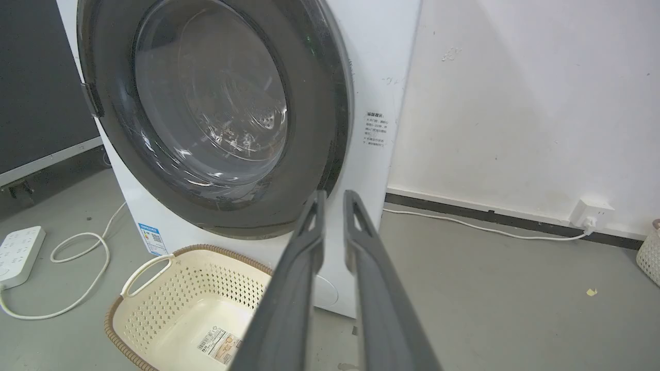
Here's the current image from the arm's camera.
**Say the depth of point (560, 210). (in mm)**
Close to 858 millimetres.

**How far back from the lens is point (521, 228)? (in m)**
That's 0.899 metres.

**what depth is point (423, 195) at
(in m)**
The depth is 0.961 metres.

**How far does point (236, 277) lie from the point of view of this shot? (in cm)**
Approximately 58.3 centimetres.

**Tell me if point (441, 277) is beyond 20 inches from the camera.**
yep

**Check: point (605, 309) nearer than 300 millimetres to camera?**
nope

